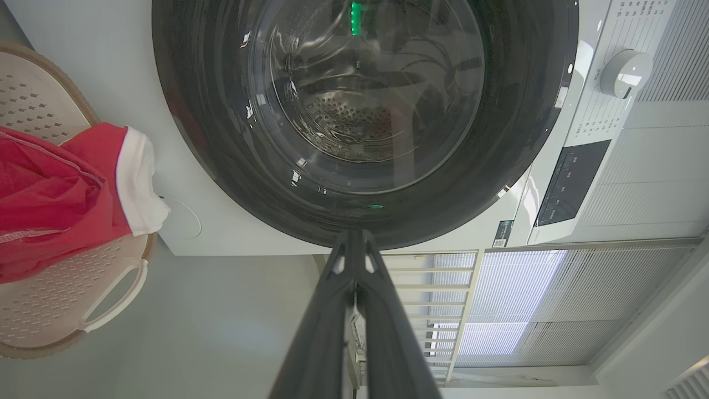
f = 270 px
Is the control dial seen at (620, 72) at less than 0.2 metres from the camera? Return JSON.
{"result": false}
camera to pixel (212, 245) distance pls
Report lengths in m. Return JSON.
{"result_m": 0.498}
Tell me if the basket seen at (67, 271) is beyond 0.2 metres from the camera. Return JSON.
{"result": true}
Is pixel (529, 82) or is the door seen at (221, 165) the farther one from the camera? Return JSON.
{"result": "door seen at (221, 165)"}
